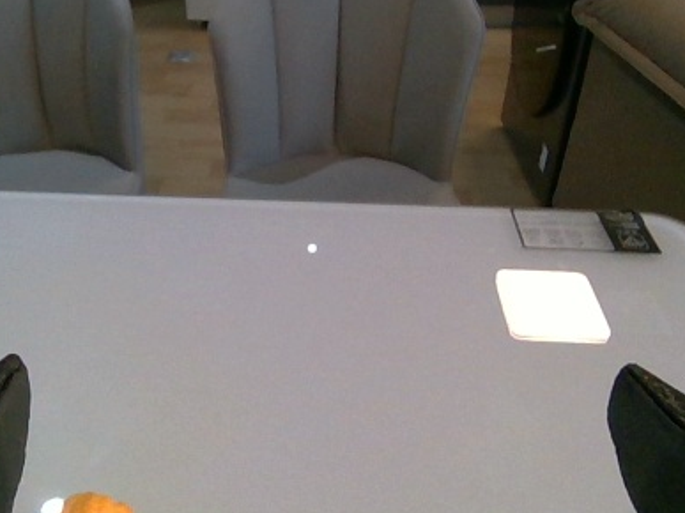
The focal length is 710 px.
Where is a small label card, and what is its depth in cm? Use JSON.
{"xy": [546, 229], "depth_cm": 75.6}
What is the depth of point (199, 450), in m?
0.513
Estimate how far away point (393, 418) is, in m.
0.542
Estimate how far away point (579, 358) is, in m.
0.597
